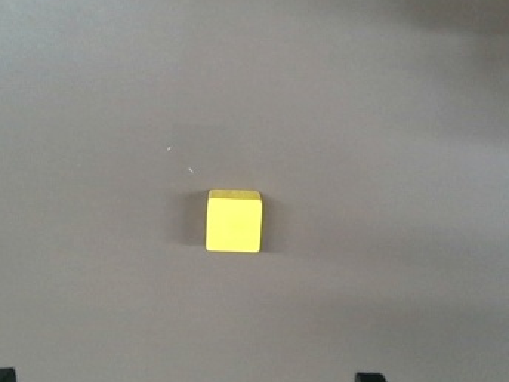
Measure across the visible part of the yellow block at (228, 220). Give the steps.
Actual span ≈ 4.8 cm
Endpoints: (208, 219), (261, 222)
Span in the image = sqrt((261 - 208)^2 + (222 - 219)^2) = 53 px
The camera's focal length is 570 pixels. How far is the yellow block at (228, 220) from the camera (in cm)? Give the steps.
Depth = focal length * actual span / span in the image = 570 * 4.8 / 53 = 51.6 cm
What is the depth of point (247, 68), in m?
0.552
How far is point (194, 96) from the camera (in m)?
0.556
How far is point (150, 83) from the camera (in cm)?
55.4
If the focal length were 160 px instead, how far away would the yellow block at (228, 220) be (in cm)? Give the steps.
Depth = focal length * actual span / span in the image = 160 * 4.8 / 53 = 14.5 cm
